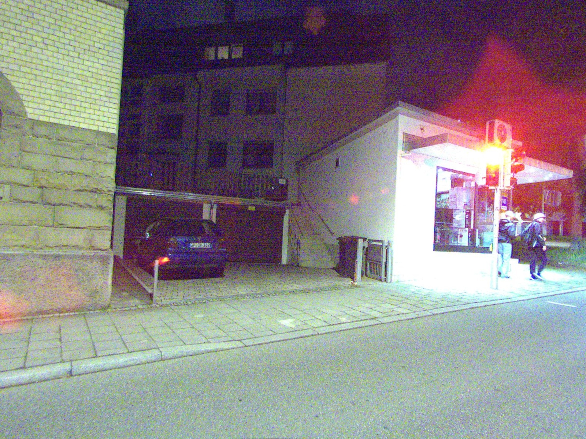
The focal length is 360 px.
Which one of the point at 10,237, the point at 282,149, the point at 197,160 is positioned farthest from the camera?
the point at 197,160

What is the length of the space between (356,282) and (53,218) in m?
6.05

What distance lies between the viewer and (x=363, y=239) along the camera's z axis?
34.2 ft

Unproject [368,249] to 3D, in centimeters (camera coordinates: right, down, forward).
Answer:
(202, 78, 978)

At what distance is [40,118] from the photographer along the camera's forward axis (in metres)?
5.01

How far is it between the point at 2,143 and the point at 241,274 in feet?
18.0

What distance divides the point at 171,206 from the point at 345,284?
7036mm

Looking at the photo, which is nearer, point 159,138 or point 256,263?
point 256,263

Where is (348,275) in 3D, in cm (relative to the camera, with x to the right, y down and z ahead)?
(138, 137, 919)

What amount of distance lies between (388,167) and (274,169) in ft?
31.5

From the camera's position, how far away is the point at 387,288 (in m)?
7.87

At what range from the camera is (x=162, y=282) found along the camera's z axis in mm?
7563

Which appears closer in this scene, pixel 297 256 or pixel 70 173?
pixel 70 173

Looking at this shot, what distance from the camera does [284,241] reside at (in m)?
13.9

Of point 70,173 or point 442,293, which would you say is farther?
point 442,293

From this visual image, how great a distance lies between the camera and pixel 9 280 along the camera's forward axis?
4.73 m

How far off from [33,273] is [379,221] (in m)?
7.59

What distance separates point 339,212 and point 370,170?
7.26 feet

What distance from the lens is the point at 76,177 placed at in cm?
526

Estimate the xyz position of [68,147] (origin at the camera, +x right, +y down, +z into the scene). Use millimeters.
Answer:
(-3318, -1028, 5181)

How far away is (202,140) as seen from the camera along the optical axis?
750 inches

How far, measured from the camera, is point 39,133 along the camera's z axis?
16.4 feet

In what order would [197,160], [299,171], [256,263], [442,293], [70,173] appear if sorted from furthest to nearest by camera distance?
[197,160] → [299,171] → [256,263] → [442,293] → [70,173]
